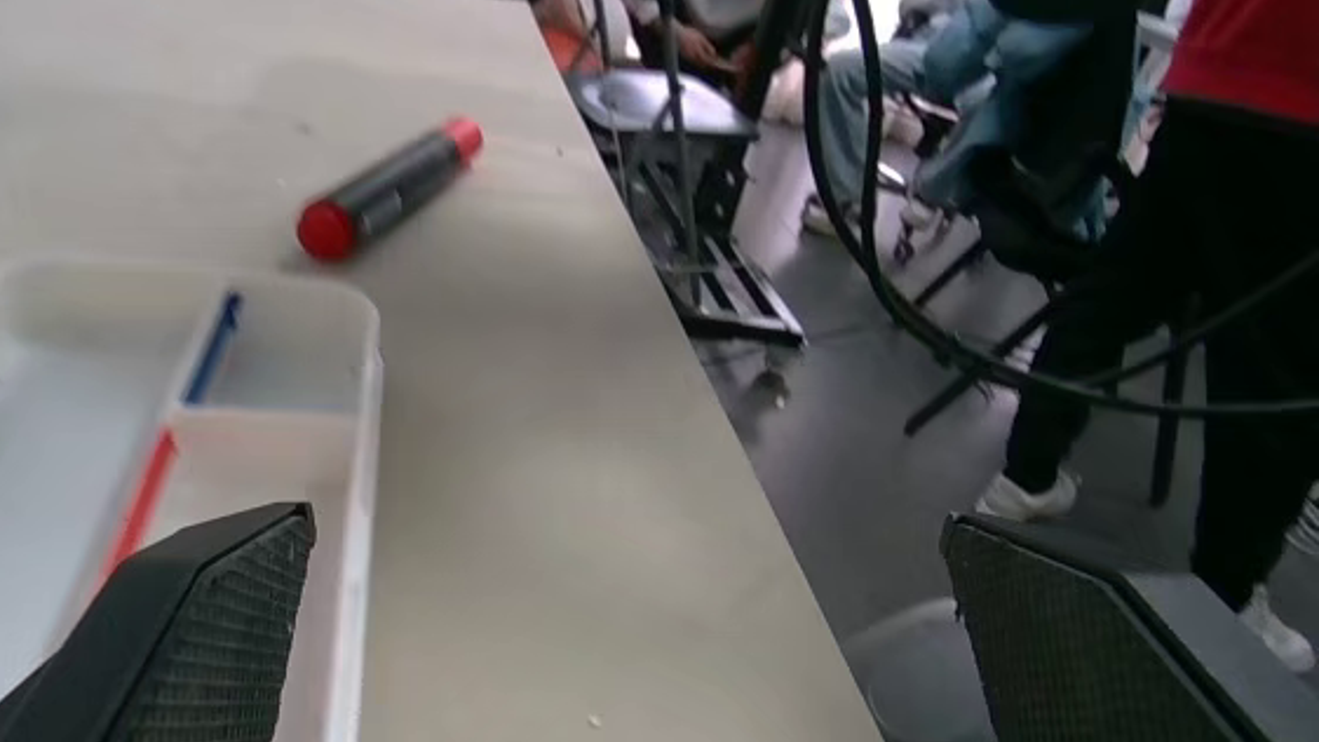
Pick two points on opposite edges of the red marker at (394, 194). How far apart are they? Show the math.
True span: about 2.1 cm
Edge pixels: (374, 162), (409, 217)
Span in pixels = sqrt((409 - 374)^2 + (217 - 162)^2) = 65 px
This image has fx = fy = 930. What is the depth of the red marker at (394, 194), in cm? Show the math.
Distance from the camera = focal length * true span / span in pixels = 930 * 2.1 / 65 = 30.0 cm
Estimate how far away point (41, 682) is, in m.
0.063
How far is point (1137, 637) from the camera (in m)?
0.070
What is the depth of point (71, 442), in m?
0.194
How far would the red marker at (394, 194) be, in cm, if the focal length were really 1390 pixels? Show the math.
Distance from the camera = focal length * true span / span in pixels = 1390 * 2.1 / 65 = 44.9 cm
